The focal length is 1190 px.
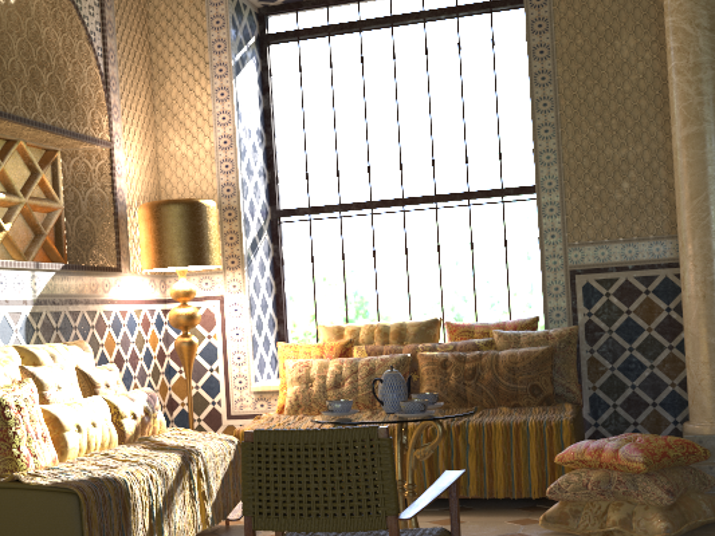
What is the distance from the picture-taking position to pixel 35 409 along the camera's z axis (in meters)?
7.64

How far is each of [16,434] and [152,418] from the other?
202cm

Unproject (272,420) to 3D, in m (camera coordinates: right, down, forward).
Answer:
(-0.75, 1.36, 10.56)

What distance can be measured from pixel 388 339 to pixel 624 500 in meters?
3.12

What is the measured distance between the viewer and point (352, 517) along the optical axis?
4.71m

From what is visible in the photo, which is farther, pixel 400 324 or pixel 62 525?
pixel 400 324

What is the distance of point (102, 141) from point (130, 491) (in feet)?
13.4

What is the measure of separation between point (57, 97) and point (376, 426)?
239 inches

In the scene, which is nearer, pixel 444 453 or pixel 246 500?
pixel 246 500

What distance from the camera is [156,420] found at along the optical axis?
9333 millimetres

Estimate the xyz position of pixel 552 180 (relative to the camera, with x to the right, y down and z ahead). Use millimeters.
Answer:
(1726, -779, 10955)

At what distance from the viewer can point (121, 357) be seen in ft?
35.0

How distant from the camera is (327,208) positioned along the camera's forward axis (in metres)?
12.4

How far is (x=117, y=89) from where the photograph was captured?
11041 millimetres

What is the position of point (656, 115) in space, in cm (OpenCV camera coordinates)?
(258, -131, 1077)

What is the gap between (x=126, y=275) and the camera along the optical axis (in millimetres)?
10916

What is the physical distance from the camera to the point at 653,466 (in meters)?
8.35

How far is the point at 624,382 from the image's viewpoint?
10.8 meters

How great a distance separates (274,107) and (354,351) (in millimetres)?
3380

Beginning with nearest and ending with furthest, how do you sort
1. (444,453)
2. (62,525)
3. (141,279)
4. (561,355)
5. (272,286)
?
(62,525) → (444,453) → (561,355) → (141,279) → (272,286)

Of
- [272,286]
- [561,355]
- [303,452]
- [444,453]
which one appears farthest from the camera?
[272,286]

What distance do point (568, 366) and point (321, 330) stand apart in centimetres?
231
